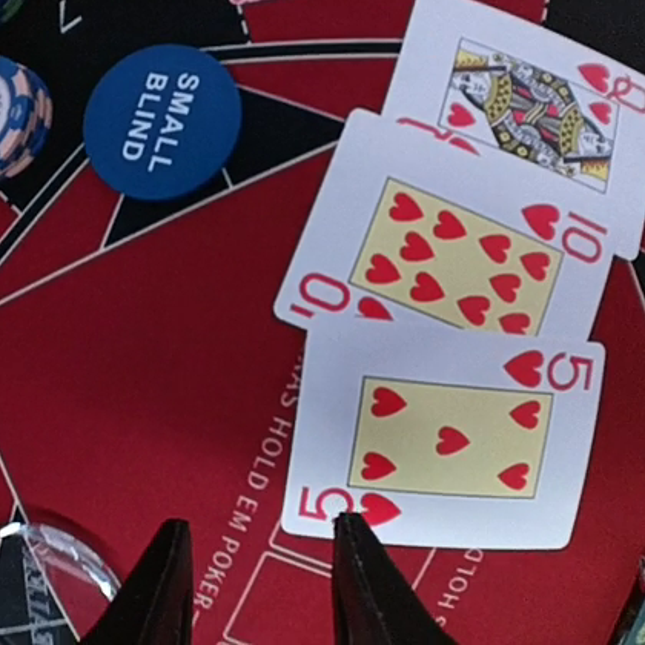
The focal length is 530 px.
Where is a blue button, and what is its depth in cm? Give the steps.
Pixel: (163, 119)
Opposite edges: (105, 180), (220, 65)
Size in the image = √((220 − 105)² + (180 − 65)²) = 163 px
Physical size ≈ 4.7 cm
Depth = focal length × physical size / size in the image = 530 × 4.7 / 163 = 15.3 cm
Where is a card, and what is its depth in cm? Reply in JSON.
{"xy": [493, 83], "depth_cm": 14.1}
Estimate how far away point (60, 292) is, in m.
0.151
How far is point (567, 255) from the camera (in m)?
0.134
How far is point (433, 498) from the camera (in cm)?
13.4
